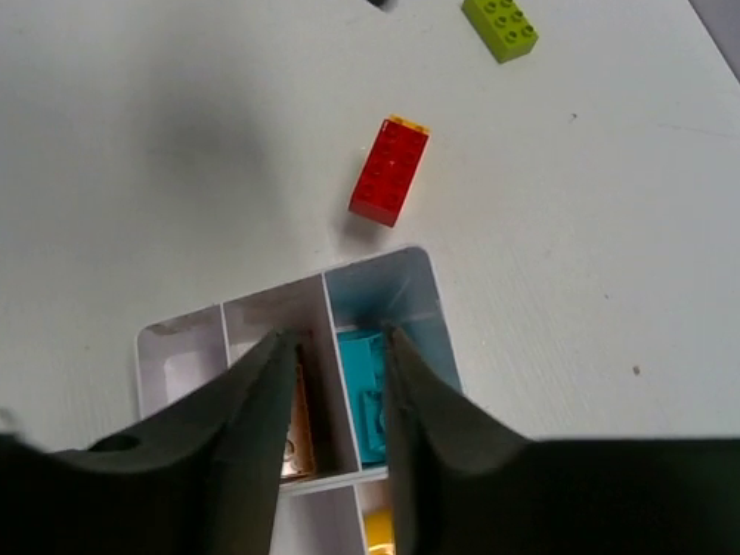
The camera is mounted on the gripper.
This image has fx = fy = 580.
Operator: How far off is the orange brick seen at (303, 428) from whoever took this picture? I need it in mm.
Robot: 336 mm.
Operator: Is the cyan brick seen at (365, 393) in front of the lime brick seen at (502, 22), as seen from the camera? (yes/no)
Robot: Yes.
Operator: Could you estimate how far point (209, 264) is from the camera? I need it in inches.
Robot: 15.3 in.
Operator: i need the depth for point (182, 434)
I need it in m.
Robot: 0.079 m.
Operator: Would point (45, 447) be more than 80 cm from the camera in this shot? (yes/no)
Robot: No.
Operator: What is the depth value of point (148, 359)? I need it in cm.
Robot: 31.7 cm.
